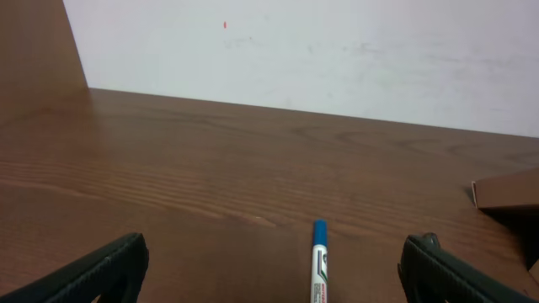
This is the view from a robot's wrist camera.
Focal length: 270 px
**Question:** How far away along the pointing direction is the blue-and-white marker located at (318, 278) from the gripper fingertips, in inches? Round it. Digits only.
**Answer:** 4

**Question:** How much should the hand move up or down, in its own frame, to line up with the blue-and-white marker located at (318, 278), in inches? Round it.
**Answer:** 6 down

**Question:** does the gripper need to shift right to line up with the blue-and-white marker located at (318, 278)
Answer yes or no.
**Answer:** yes

